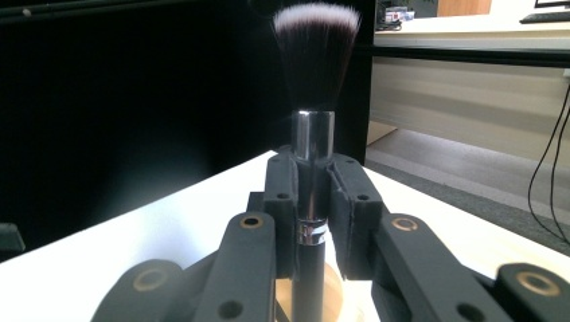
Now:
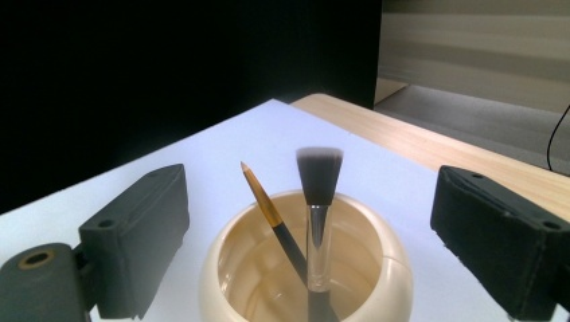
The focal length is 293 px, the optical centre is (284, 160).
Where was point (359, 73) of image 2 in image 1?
[352, 118]
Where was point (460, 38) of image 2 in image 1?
[444, 89]
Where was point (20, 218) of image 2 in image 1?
[45, 256]
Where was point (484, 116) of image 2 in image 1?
[471, 159]
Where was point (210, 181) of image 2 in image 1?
[214, 228]
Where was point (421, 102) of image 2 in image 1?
[412, 144]
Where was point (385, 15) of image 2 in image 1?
[376, 65]
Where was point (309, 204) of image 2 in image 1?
moved
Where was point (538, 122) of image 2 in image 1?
[521, 167]
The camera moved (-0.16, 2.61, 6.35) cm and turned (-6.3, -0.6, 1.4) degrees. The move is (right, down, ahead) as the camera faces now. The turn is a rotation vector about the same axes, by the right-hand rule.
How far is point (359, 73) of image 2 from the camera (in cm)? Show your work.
In image 1: (352, 118)
Lens distortion: small
Without the rotation = (352, 118) rotated by (6.3, 0.6, -1.4) degrees = (355, 83)
Parallax in y = 83 - 73 = 10 px
Pixels from centre = 83 - 160 = -77 px
Depth = (focal length · move down - pixels from centre · move ahead) / parallax = (293 · 2.61 - (-77) · 6.35) / 10 = (764.73 - (-488.95)) / 10 = 1253.68 / 10 = 125.4 cm
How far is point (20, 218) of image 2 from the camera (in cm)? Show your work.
In image 1: (45, 256)
Lens distortion: small
Without the rotation = (45, 256) rotated by (6.3, 0.6, -1.4) degrees = (59, 226)
Parallax in x = 59 - 20 = 39 px
Pixels from centre = 59 - 284 = -225 px
Depth = (focal length · move right - pixels from centre · move ahead) / parallax = (293 · (-0.16) - (-225) · 6.35) / 39 = (-46.88 - (-1428.75)) / 39 = 1381.87 / 39 = 35.4 cm
